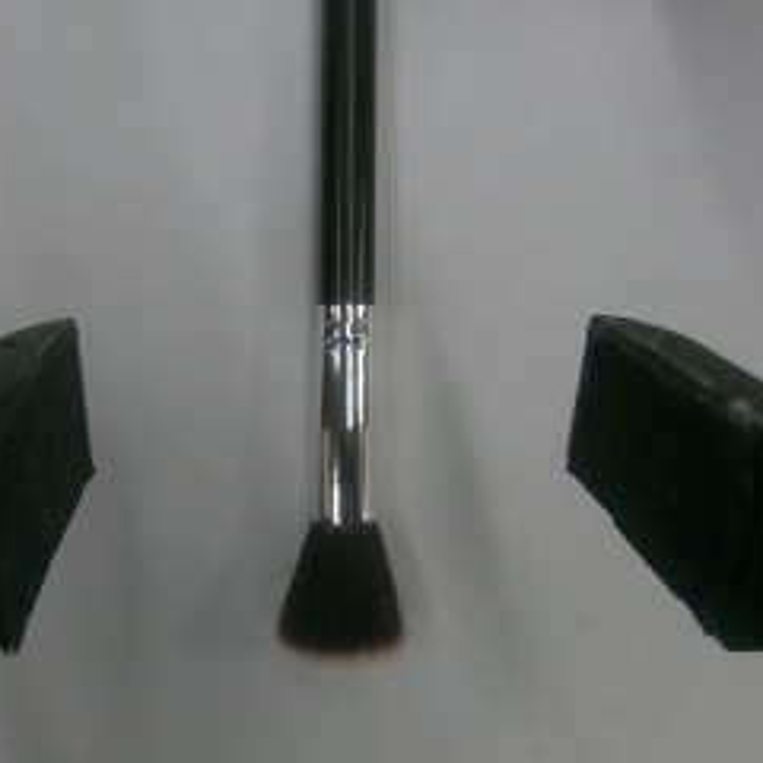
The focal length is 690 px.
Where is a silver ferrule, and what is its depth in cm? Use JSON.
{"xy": [344, 379], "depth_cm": 15.3}
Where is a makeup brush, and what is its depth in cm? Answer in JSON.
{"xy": [341, 608], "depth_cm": 14.4}
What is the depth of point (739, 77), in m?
0.149
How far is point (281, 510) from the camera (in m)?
0.157
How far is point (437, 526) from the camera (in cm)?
15.6
